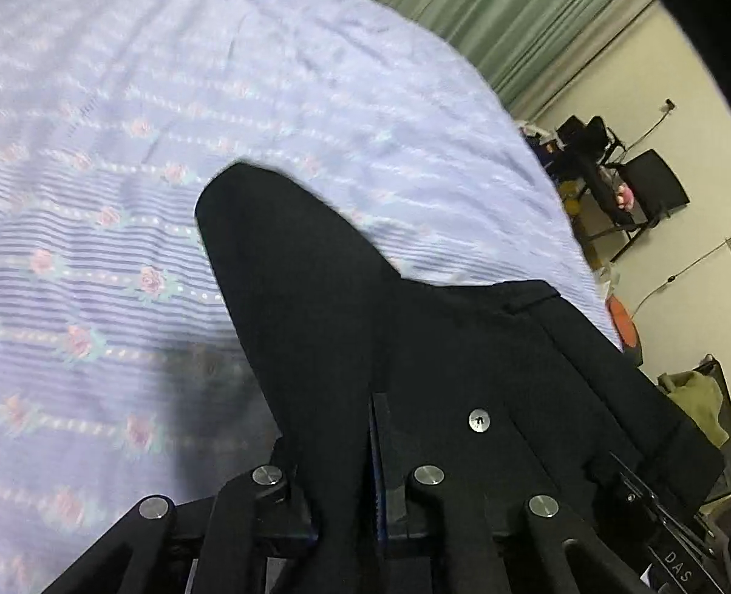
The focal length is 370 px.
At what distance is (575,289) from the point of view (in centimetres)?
54.0

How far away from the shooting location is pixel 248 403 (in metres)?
0.218

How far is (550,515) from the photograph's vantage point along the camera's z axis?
63mm

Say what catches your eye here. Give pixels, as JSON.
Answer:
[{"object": "black pants", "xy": [304, 310]}]

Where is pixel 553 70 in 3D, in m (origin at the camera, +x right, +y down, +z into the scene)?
(1.231, -1.472, 1.872)

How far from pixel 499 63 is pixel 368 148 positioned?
2024mm

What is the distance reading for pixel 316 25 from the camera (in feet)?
2.125

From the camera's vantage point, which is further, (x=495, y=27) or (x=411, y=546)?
(x=495, y=27)

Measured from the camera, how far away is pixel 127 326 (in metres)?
0.204

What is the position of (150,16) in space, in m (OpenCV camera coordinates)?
(-0.357, -0.485, 0.421)

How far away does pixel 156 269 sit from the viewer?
0.761ft

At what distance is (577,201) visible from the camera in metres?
2.081

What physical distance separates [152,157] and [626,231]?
222.3 cm

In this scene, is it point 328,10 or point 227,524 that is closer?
point 227,524

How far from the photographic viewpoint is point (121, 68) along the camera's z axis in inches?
13.02

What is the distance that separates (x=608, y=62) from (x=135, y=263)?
279.1 cm

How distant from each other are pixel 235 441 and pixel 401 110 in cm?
56.3

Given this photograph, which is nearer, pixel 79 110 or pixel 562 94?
pixel 79 110
